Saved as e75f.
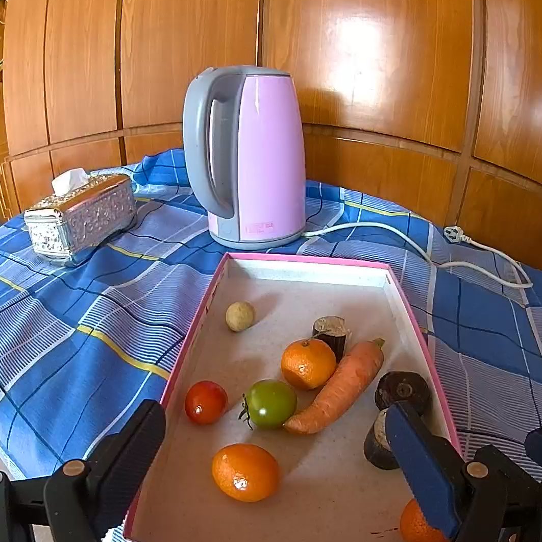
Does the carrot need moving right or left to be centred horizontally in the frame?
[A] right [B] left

B

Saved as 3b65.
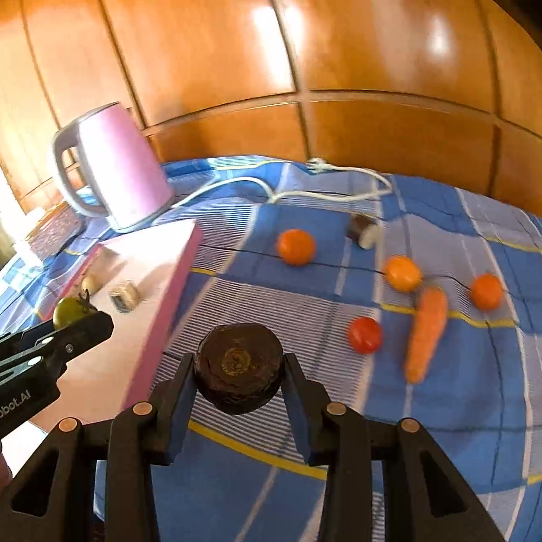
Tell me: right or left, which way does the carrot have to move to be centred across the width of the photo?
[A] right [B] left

B

